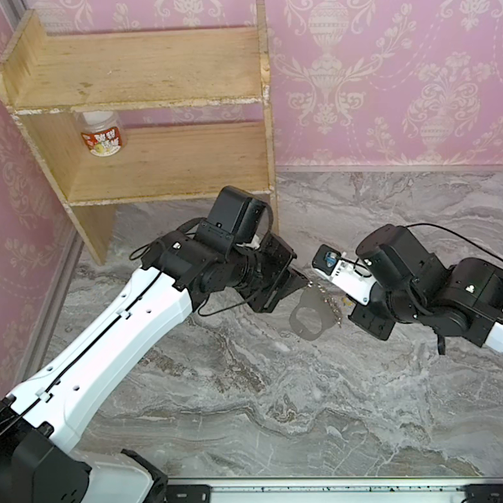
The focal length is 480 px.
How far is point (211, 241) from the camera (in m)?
0.582
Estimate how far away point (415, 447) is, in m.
0.808
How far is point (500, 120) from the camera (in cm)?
116.2
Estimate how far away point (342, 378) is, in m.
0.887
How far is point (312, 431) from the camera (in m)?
0.826
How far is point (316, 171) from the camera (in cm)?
124.5
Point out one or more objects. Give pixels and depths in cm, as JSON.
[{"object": "wooden two-tier shelf", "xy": [155, 115], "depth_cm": 115.7}]
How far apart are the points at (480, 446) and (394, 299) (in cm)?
40.8
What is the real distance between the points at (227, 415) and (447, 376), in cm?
40.6
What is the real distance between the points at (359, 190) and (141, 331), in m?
0.810
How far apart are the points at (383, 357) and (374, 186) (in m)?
0.454
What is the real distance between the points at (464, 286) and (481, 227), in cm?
66.6
